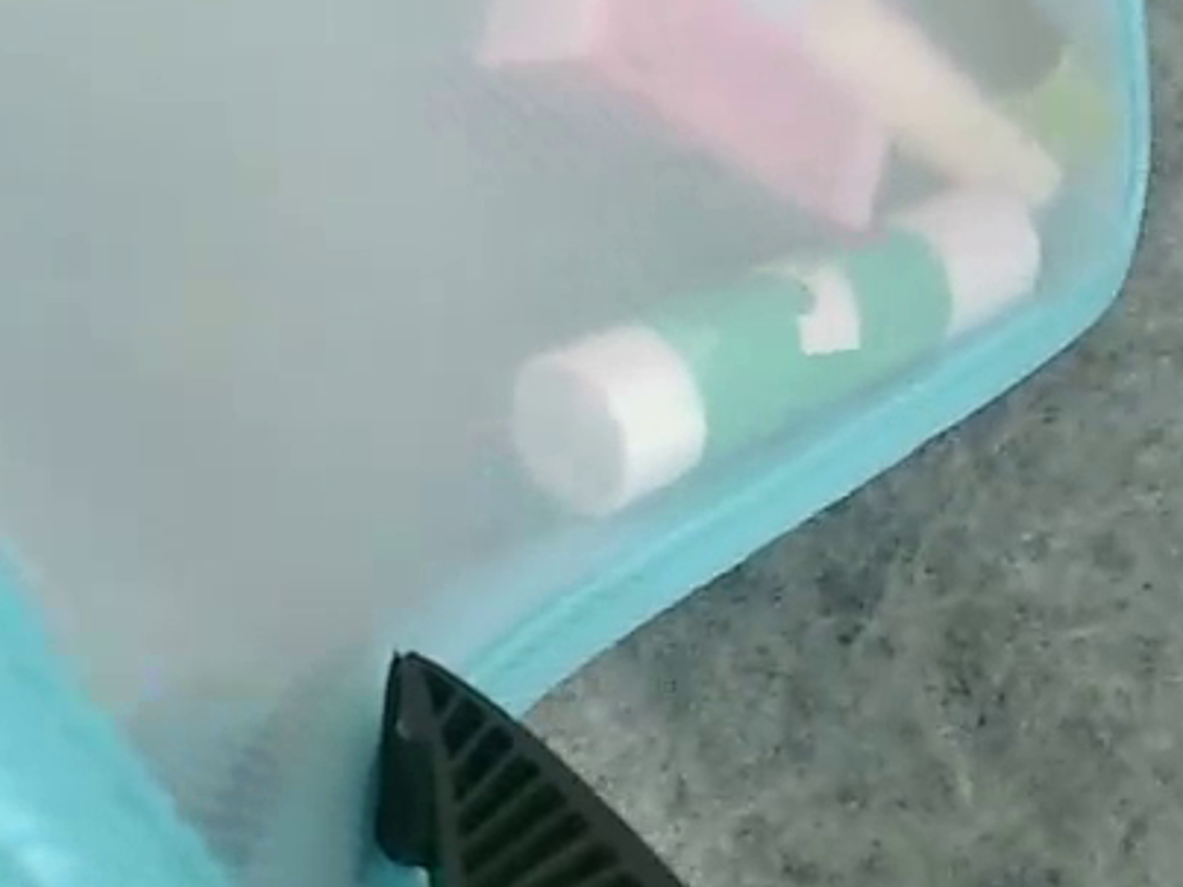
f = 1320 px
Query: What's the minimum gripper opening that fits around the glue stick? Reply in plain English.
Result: I'd put it at 0.020 m.
